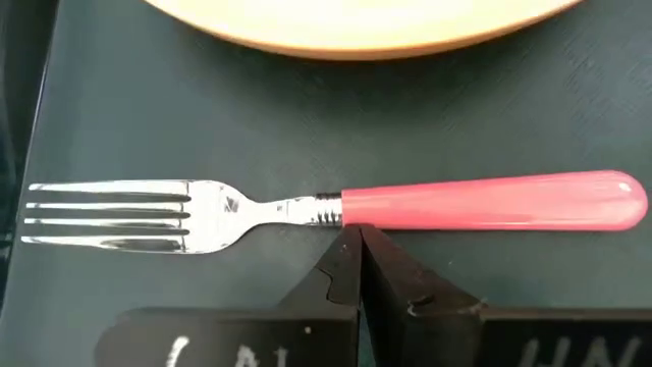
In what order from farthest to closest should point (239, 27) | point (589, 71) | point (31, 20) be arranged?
point (31, 20) > point (589, 71) > point (239, 27)

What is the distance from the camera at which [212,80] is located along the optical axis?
12.6cm

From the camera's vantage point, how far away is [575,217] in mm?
98

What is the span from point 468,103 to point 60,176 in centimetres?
15.3

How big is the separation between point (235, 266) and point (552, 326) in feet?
0.31

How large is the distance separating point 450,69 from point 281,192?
0.07 meters

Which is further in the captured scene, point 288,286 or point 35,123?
point 35,123

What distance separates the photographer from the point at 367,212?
4.15 inches

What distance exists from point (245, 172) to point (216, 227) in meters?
0.02

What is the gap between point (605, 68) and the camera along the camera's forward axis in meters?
0.11

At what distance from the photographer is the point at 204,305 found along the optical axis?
0.361 feet

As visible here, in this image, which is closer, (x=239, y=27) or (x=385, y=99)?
(x=239, y=27)

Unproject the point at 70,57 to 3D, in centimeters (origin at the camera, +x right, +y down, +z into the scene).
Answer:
(-10.6, -5.3, 13.4)

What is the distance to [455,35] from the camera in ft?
0.27

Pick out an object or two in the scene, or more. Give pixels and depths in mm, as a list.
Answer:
- pink-handled fork (479, 202): 102 mm

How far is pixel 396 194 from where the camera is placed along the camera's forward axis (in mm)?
105

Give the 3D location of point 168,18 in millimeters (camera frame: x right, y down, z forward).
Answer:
(-65, -68, 133)

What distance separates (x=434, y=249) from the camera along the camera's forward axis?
0.11 metres
